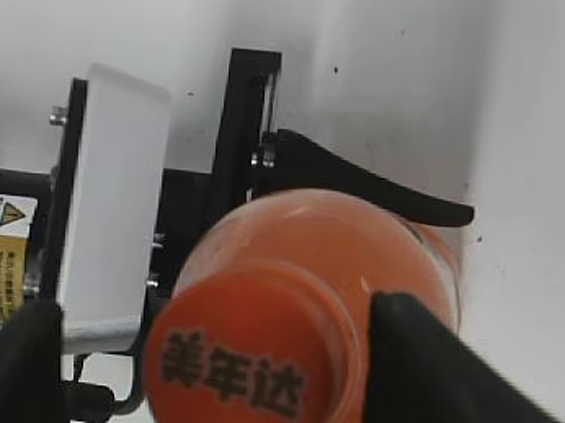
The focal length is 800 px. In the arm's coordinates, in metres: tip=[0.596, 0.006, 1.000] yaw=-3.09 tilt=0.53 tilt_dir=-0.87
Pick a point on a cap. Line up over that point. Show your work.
Cap: pixel (234, 378)
Going straight down, the gripper lands at: (218, 363)
Error right in the picture ~ 0.005 m
Error up in the picture ~ 0.000 m
Picture right, in the arm's axes = (cos(yaw), sin(yaw)) = (cos(-3.09), sin(-3.09)) = (-0.999, -0.052)
Picture up, in the arm's axes = (-sin(yaw), cos(yaw)) = (0.052, -0.999)
Move = error right * picture right + error up * picture up = 0.005 * (-0.999, -0.052) + 0.000 * (0.052, -0.999) = (-0.005, 0.000) m
Target = tip + move = (0.596, 0.006) + (-0.005, 0.000) = (0.591, 0.006) m
Distance to move = sqrt((-0.005)**2 + 0.000**2) = 0.005 m
Lined up before the move (within 0.02 m)? 0.005 < 0.02, so yes
